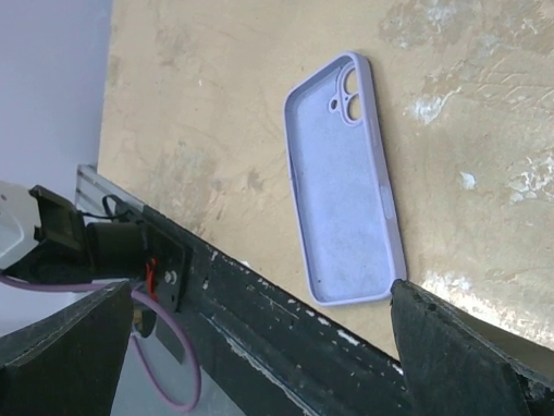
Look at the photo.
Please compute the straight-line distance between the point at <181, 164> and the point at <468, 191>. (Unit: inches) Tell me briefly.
Estimated: 12 inches.
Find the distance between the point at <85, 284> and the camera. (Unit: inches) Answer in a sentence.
It's about 18 inches away.
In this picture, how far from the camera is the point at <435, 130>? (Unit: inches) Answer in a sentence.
That's 10 inches.
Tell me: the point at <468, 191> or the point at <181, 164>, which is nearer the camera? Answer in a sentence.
It looks like the point at <468, 191> is nearer.
